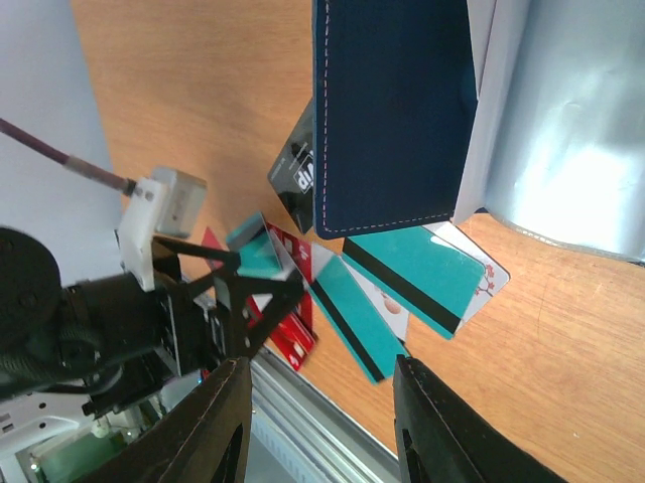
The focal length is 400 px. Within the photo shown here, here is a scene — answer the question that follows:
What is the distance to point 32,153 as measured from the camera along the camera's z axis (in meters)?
0.590

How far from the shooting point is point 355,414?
313 millimetres

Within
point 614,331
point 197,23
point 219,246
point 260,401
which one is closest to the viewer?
point 614,331

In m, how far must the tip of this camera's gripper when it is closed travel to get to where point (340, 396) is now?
0.246

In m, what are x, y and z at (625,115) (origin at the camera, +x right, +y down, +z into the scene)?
(0.088, -0.035, 0.112)

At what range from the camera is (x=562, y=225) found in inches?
5.20

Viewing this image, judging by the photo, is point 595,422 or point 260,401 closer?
point 595,422

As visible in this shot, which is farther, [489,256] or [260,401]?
[260,401]

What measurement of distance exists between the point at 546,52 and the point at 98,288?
0.260m

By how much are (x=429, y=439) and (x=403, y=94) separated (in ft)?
0.354

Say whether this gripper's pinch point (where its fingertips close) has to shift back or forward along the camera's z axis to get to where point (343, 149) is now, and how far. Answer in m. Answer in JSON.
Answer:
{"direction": "forward", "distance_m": 0.043}

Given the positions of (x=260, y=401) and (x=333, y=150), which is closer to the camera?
(x=333, y=150)

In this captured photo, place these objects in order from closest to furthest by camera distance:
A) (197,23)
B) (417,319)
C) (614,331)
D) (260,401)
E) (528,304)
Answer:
1. (614,331)
2. (528,304)
3. (417,319)
4. (197,23)
5. (260,401)

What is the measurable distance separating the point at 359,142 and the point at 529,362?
13.2 centimetres

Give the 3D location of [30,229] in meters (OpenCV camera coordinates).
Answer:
(-0.461, -0.014, 0.625)

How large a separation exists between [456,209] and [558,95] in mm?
51

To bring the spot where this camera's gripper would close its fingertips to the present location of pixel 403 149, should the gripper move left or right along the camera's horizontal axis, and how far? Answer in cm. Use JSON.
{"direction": "right", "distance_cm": 3.0}

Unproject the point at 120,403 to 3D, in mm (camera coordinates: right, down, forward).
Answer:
(-216, 179, 426)

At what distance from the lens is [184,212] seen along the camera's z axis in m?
0.261

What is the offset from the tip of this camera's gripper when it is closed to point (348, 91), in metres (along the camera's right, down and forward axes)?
(0.009, -0.082, 0.034)

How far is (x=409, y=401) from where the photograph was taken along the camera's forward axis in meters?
0.082

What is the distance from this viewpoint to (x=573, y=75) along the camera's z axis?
118 millimetres

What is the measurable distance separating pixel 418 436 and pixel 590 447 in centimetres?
15.1

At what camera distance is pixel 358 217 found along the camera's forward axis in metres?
0.153

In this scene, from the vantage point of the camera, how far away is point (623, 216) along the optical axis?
0.401 ft

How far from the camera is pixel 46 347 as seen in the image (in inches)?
7.39

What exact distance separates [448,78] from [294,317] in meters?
0.238
